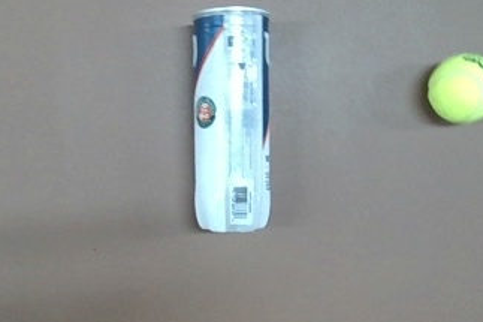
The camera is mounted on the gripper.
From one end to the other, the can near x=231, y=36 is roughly 0.21 meters.
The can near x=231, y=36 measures 0.07 meters across.
